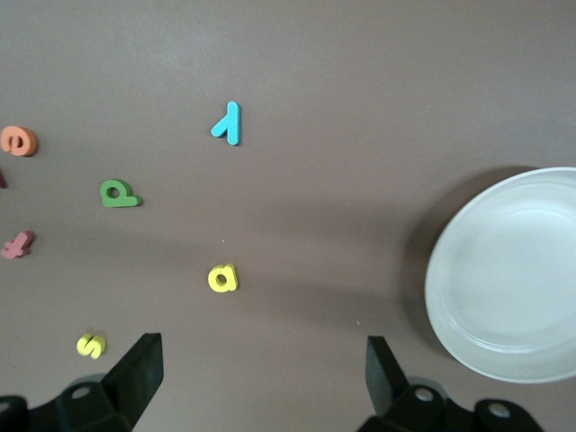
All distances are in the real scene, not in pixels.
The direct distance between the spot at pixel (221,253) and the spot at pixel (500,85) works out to 280 millimetres.
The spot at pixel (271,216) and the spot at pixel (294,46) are 144 millimetres apart.
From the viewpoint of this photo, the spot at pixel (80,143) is 305 millimetres away.
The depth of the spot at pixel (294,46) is 282 millimetres.
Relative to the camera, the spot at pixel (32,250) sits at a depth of 330 millimetres.
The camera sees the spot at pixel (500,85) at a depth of 285 millimetres.
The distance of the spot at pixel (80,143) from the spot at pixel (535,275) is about 427 millimetres.
